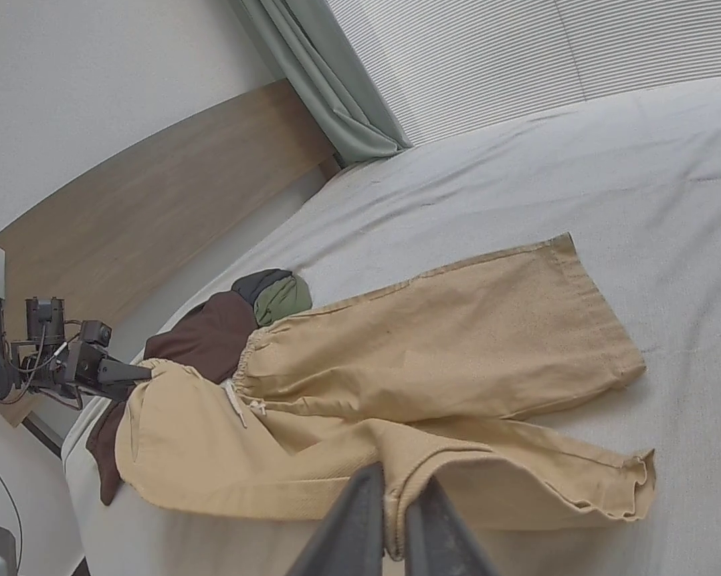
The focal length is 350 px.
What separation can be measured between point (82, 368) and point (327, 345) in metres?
0.310

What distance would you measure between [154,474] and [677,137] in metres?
0.839

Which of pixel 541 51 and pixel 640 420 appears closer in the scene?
pixel 640 420

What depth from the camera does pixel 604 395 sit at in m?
0.214

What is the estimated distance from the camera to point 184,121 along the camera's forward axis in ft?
3.374

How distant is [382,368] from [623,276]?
0.261 meters

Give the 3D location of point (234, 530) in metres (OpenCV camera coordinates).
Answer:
(-0.123, 0.229, 0.281)

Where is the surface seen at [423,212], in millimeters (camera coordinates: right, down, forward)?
(125, -151, 676)

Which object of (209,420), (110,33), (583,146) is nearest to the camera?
(209,420)

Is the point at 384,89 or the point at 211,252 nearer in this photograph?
the point at 211,252

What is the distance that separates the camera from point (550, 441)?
21.1 cm

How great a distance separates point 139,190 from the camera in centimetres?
92.2

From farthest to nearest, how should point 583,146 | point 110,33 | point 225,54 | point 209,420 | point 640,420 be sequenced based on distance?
1. point 225,54
2. point 110,33
3. point 583,146
4. point 209,420
5. point 640,420

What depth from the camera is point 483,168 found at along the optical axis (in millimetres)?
732

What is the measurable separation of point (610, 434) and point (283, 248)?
828 millimetres

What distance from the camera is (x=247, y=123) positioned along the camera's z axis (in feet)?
3.918

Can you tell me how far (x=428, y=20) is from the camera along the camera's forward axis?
1.041 metres

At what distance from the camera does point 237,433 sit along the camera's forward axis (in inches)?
11.44

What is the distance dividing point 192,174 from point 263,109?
409 millimetres

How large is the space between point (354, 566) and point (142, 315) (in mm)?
1084

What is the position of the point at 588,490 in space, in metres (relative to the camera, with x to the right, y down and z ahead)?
(0.140, 0.128, 0.170)

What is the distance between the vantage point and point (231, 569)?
0.812 ft

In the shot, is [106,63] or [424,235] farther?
[106,63]
